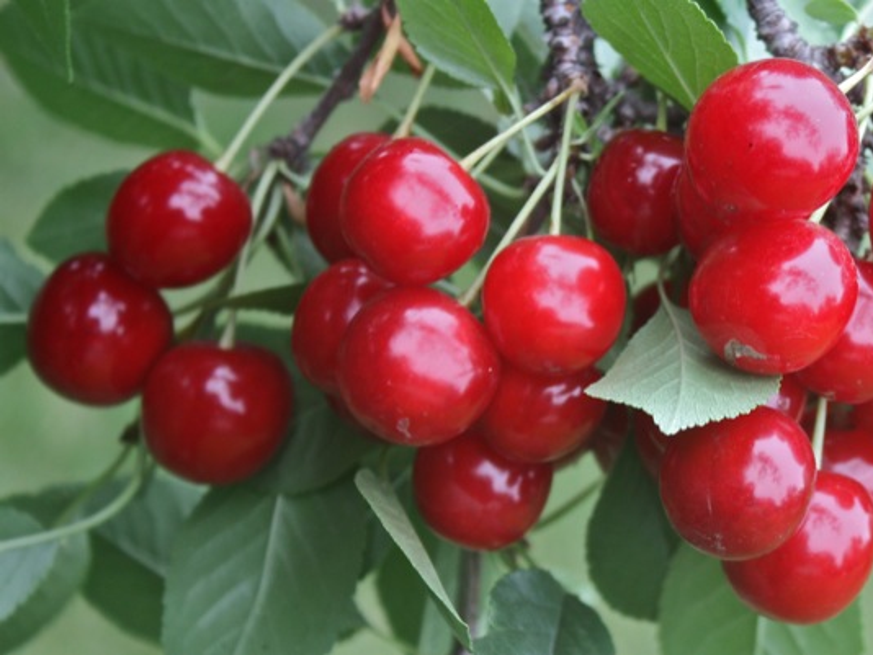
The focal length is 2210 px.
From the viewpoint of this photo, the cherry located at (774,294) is 24.8 cm away.
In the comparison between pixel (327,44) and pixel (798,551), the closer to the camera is pixel (798,551).
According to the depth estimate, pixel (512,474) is 28.1 cm from the camera.
